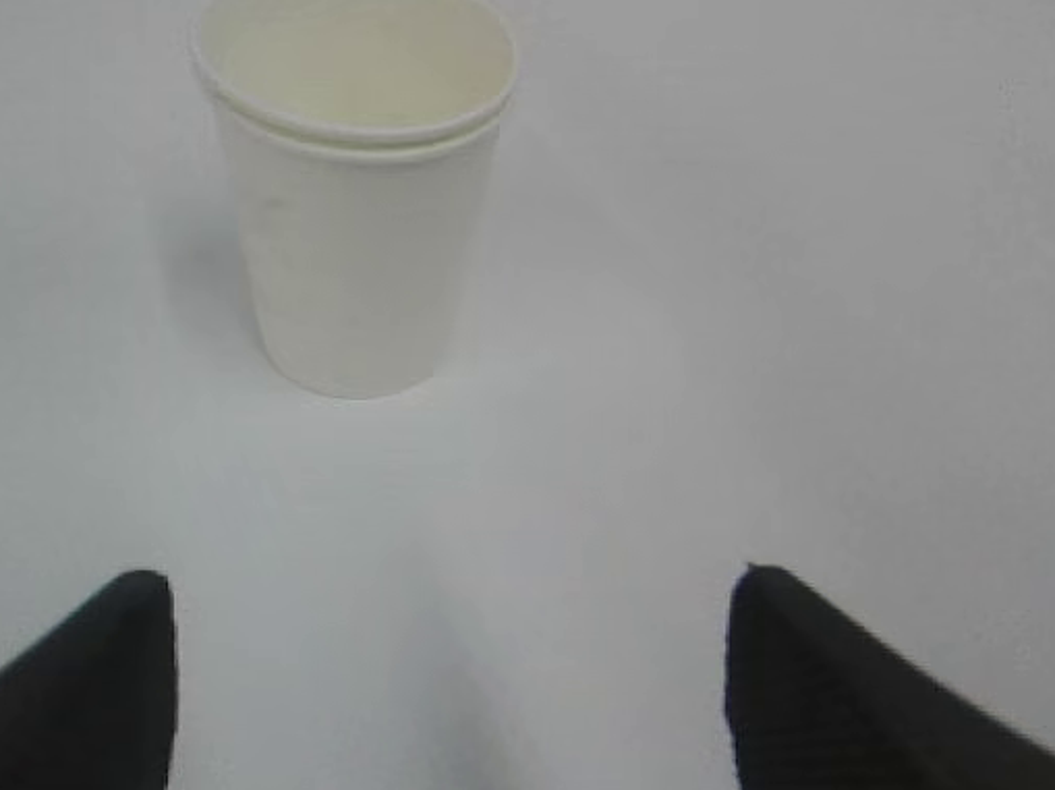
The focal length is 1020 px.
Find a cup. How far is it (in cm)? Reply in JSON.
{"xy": [357, 79], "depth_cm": 23.9}
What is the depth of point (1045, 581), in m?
0.228
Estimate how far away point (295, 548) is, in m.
0.223
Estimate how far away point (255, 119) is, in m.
0.195
